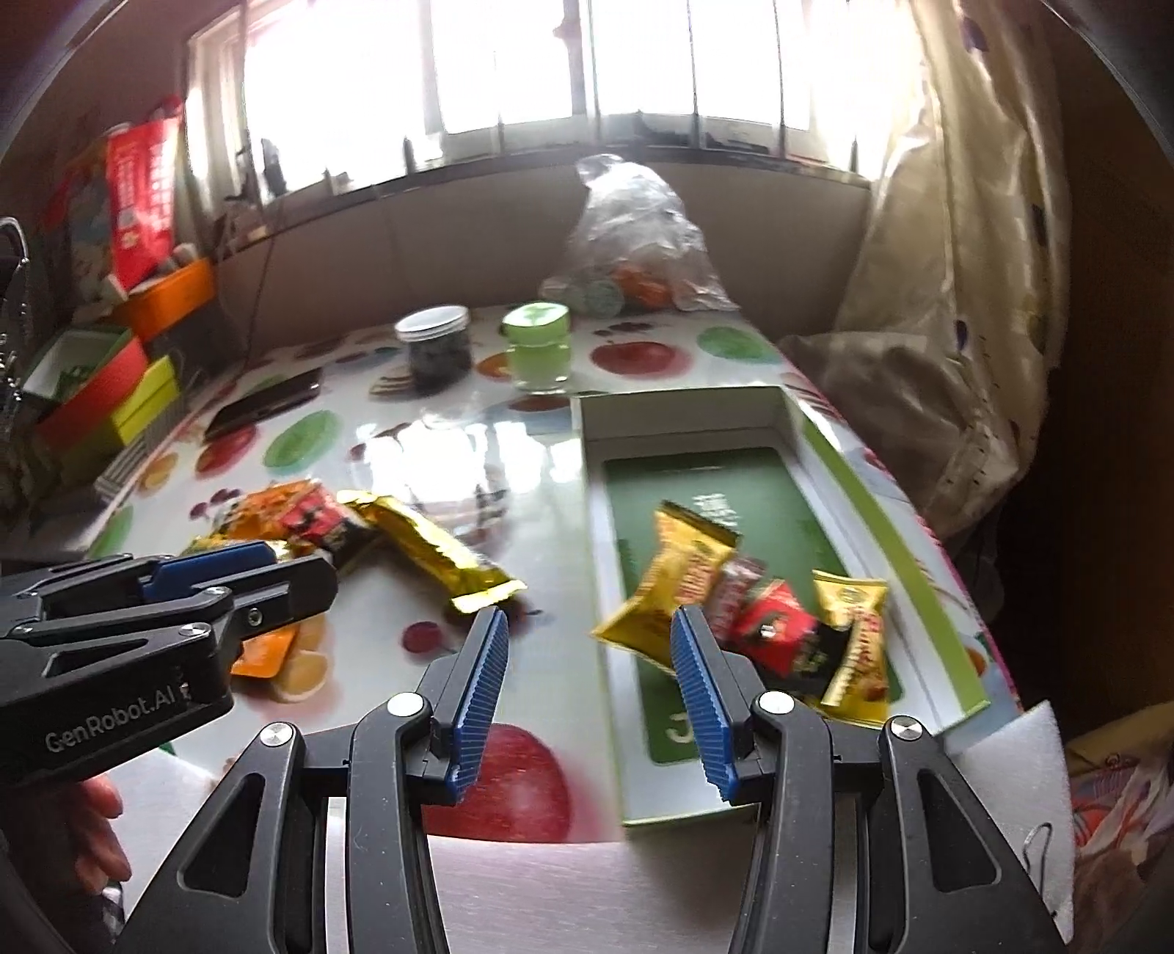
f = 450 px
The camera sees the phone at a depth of 42.3 cm.
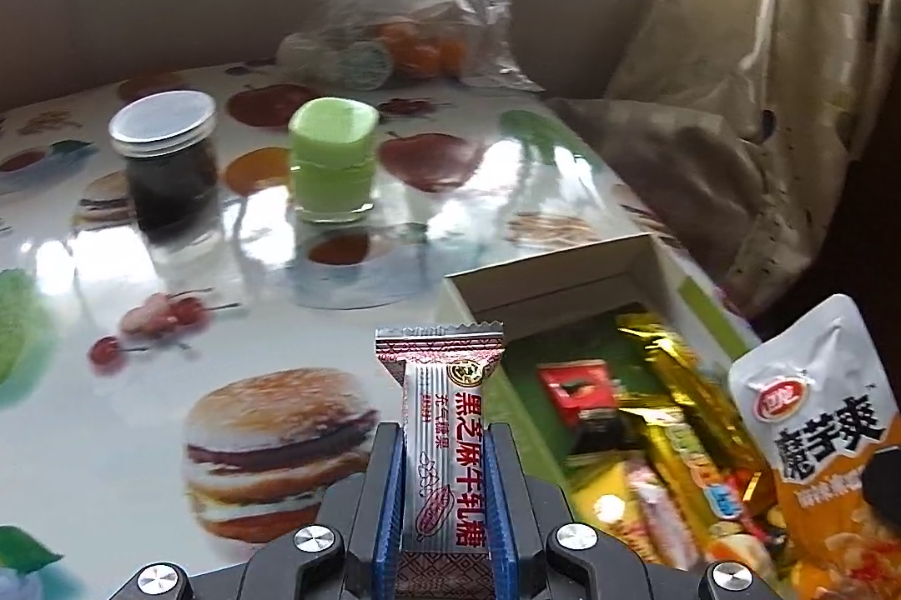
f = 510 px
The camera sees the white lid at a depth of 26.5 cm.
